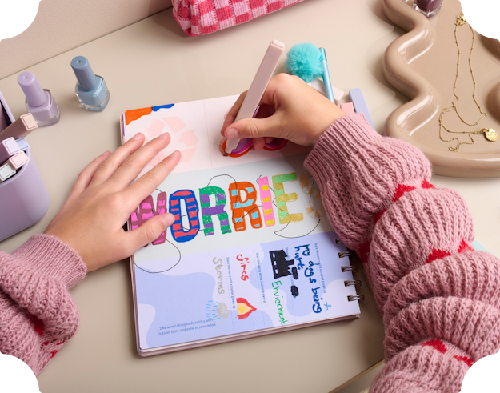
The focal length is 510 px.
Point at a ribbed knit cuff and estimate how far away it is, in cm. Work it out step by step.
Location: (339, 145)
Endpoints: (310, 171), (366, 120)
Span in pixels = √((366 − 310)² + (171 − 120)²) = 76 px
Physical span ≈ 8.5 cm
Distance from the camera = focal length × physical span / span in pixels = 510 × 8.5 / 76 = 57.0 cm
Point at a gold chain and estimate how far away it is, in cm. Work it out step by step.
Location: (454, 106)
Endpoints: (462, 14), (466, 143)
Span in pixels = √((466 − 462)² + (143 − 14)²) = 129 px
Physical span ≈ 15.5 cm
Distance from the camera = focal length × physical span / span in pixels = 510 × 15.5 / 129 = 61.3 cm
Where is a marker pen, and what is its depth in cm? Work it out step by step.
Location: (258, 87)
Endpoints: (226, 154), (279, 42)
Span in pixels = √((279 − 226)² + (154 − 42)²) = 124 px
Physical span ≈ 13.2 cm
Distance from the camera = focal length × physical span / span in pixels = 510 × 13.2 / 124 = 54.3 cm
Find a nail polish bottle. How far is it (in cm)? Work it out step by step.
Location: (90, 86)
Endpoints: (76, 57), (101, 110)
Span in pixels = √((101 − 76)² + (110 − 57)²) = 59 px
Physical span ≈ 7.0 cm
Distance from the camera = focal length × physical span / span in pixels = 510 × 7.0 / 59 = 60.5 cm
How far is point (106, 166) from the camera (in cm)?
59.0
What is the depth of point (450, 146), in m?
0.61
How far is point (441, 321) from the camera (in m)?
0.47
